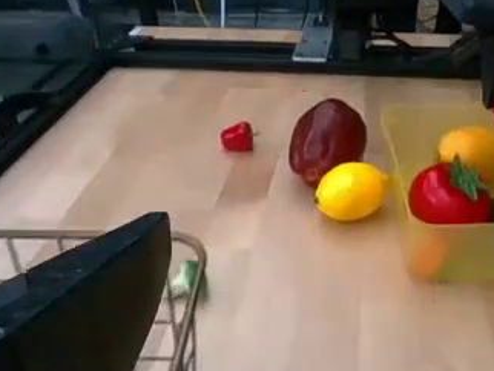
If the camera were level and pointing due north, would the lemon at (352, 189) be toward the east or west?
Answer:
East.
Does hugging the left side of the frame give more or less clearance from the lemon than hugging the right side?
Answer:
More.
